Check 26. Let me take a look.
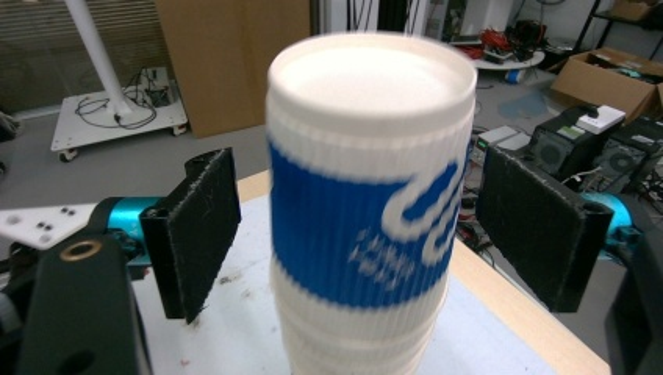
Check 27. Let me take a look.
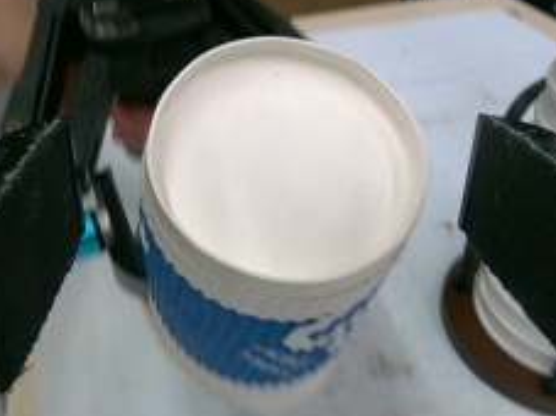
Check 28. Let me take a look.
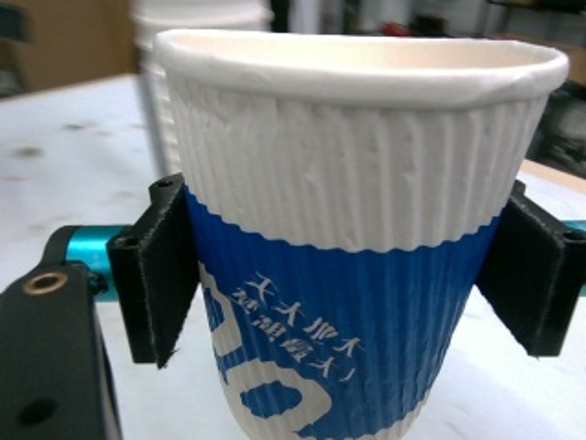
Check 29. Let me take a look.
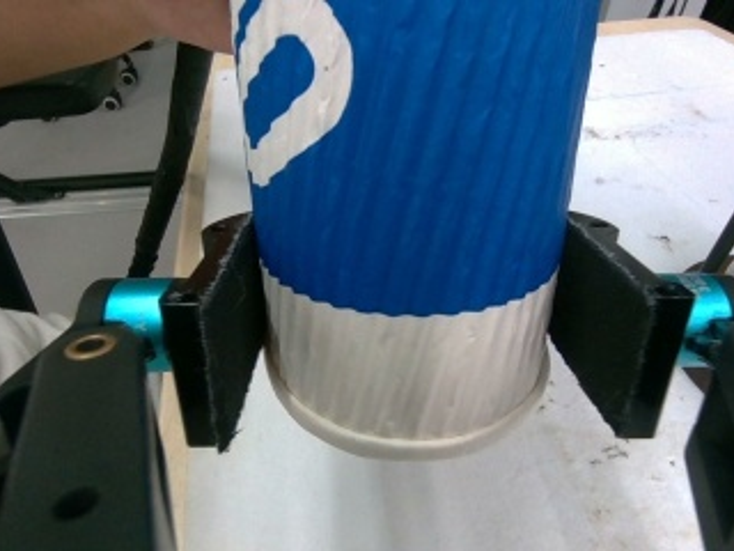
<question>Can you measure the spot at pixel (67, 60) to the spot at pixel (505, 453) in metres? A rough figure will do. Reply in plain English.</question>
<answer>Somewhere around 0.3 m.</answer>
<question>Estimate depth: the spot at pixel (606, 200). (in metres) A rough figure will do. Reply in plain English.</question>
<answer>I'd say 0.3 m.</answer>
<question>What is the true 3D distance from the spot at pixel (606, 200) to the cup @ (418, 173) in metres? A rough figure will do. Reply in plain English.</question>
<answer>That's roughly 0.3 m.</answer>
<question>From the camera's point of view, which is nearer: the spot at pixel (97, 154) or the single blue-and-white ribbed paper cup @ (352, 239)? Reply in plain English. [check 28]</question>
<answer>The single blue-and-white ribbed paper cup @ (352, 239), by the look of it.</answer>
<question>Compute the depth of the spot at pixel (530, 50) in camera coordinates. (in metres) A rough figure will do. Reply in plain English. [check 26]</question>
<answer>About 2.6 m from the camera.</answer>
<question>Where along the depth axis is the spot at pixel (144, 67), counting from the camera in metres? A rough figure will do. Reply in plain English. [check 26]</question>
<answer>2.2 m.</answer>
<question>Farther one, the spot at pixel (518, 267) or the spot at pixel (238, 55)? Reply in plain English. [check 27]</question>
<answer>The spot at pixel (238, 55) sits farther back.</answer>
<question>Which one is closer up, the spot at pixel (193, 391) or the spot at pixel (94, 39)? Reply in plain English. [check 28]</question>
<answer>It's the spot at pixel (193, 391).</answer>
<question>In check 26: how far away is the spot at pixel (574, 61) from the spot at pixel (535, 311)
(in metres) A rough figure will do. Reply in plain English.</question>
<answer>2.3 m or so.</answer>
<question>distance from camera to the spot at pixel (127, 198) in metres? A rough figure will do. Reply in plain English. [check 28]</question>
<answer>Approximately 0.3 m.</answer>
